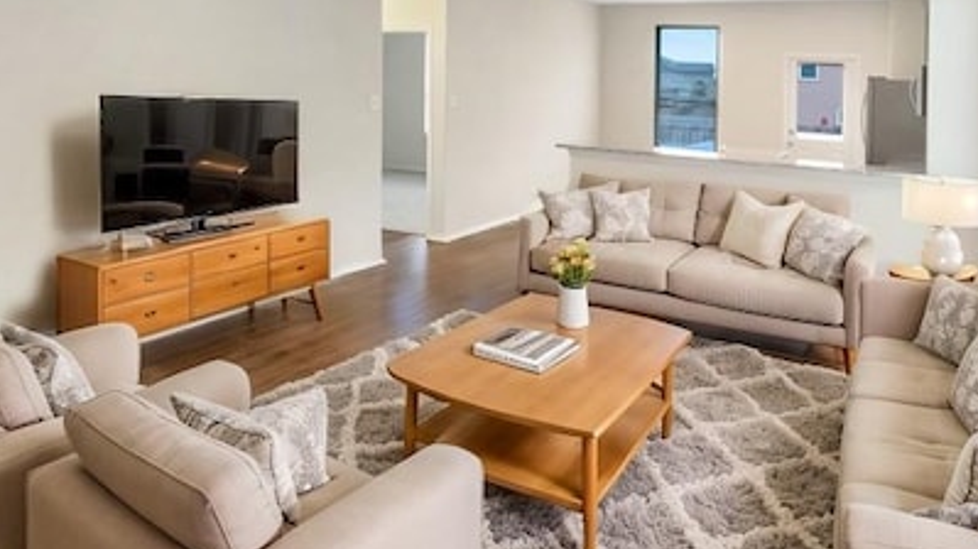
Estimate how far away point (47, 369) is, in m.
1.944
